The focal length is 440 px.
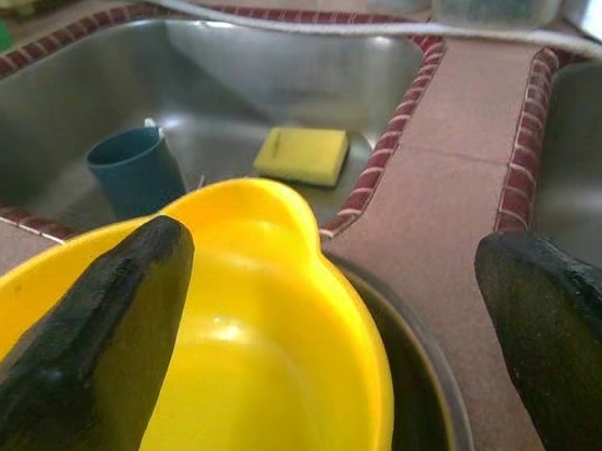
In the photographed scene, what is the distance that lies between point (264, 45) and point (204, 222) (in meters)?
0.379

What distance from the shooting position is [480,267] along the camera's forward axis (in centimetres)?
10.1

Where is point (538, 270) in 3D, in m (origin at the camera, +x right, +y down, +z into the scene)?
(0.042, 0.008, 0.077)

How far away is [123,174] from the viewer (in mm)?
398

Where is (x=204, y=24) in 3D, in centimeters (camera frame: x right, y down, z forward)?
(-11.1, -23.1, 49.0)

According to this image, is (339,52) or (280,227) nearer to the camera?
(280,227)

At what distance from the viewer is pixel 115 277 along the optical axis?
0.229 ft

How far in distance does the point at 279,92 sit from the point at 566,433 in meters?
0.479

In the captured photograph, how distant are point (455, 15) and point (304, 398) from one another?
1.101ft

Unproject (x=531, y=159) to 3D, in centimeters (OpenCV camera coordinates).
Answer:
(13.0, -3.7, 24.4)

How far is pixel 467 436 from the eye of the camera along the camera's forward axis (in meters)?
0.134

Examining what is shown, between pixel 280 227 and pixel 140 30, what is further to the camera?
pixel 140 30

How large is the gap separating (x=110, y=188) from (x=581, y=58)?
417 millimetres

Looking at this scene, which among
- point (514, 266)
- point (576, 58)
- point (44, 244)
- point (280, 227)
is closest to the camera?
point (514, 266)

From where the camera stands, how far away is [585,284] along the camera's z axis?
70mm

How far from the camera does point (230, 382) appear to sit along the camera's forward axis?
143 mm

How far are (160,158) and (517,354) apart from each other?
0.377 metres

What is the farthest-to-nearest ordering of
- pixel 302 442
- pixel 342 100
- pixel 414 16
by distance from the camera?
pixel 342 100 → pixel 414 16 → pixel 302 442

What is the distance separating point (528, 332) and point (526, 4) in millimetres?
331

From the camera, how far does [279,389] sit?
0.136m

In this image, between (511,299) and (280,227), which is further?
(280,227)

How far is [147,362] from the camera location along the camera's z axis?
0.243 feet

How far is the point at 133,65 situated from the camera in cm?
53.4
